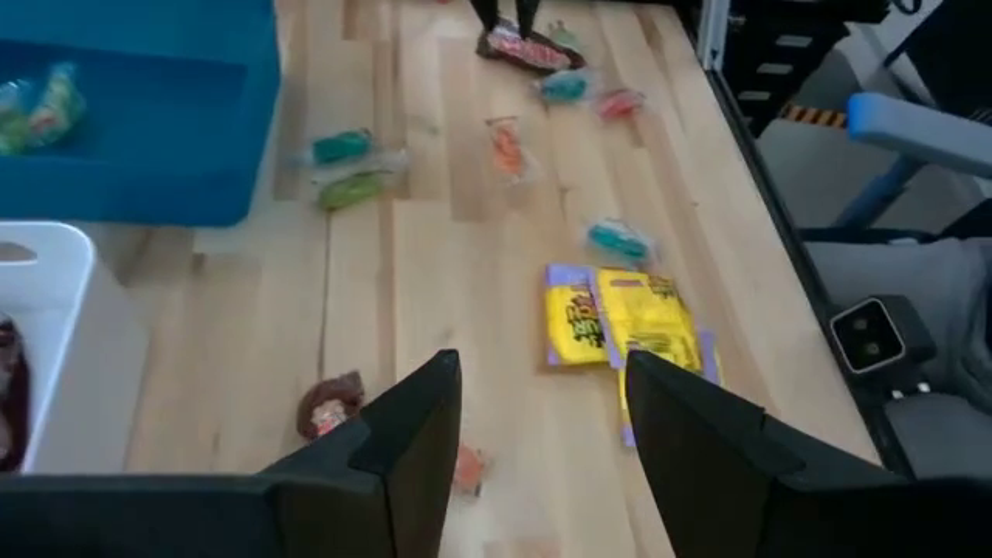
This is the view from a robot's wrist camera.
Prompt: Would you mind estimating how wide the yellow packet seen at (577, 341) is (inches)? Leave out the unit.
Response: 1.4

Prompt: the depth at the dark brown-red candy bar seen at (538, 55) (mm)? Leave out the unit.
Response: 457

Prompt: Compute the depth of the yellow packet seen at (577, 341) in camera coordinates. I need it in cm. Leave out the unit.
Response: 32.7

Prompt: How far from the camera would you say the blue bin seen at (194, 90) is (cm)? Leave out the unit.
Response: 39.6

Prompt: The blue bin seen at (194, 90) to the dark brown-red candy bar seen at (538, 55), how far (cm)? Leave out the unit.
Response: 29.0

